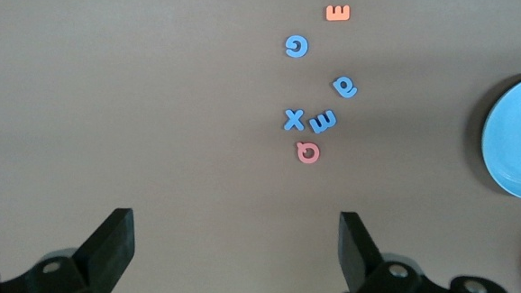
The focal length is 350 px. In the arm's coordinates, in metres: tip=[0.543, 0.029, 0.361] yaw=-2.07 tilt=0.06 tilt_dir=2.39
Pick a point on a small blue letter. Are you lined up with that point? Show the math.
Small blue letter: at (342, 84)
Spot straight below the gripper: (255, 101)
Gap right in the image ≈ 0.130 m
Gap up in the image ≈ 0.024 m
Image right, in the arm's axes = (cos(yaw), sin(yaw)) = (cos(-2.07), sin(-2.07)) = (-0.479, -0.878)
Image up, in the arm's axes = (-sin(yaw), cos(yaw)) = (0.878, -0.479)
Move = gap right · image right + gap up · image up = 0.130 · (-0.479, -0.878) + 0.024 · (0.878, -0.479) = (-0.041, -0.126) m
Target = tip + move = (0.543, 0.029) + (-0.041, -0.126) = (0.502, -0.097) m
Length of the move = √((-0.041)² + (-0.126)²) = 0.133 m
Lined up (within 0.02 m)? 0.133 ≥ 0.02, so no
